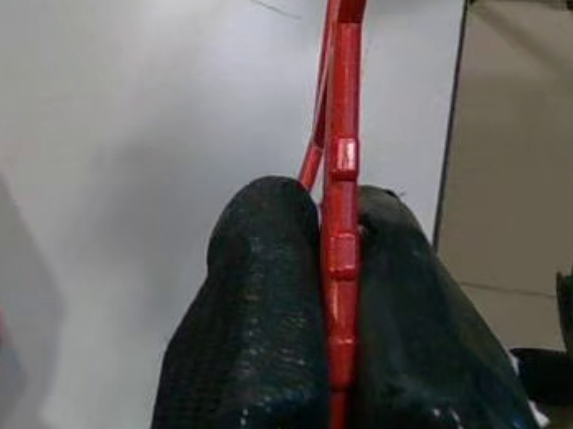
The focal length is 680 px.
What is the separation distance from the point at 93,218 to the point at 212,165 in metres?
0.056

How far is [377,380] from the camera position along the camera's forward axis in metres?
0.062

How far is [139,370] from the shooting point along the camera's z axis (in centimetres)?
25.1

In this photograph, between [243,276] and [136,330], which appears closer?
[243,276]

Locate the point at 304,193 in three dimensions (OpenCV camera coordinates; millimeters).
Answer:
(2, -3, 82)

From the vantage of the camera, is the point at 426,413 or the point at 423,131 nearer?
the point at 426,413

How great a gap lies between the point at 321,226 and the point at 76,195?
238mm

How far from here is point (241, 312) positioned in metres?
0.063

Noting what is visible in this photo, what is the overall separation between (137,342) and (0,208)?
0.319ft

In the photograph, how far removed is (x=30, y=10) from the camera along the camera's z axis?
0.358 m

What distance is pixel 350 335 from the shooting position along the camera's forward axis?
2.70 inches

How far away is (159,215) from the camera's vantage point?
0.279 metres

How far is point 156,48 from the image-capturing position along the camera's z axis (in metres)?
0.324

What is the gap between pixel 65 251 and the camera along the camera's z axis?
28.0 centimetres

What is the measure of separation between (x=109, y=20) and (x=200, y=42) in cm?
5.7

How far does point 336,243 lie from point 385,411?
19 mm

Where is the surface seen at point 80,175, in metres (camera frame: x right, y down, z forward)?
(-0.093, -0.017, 0.297)

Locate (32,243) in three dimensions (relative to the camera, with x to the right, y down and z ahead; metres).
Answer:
(-0.109, 0.013, 0.285)

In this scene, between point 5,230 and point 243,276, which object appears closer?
point 243,276

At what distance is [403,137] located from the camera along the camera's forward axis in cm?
27.7
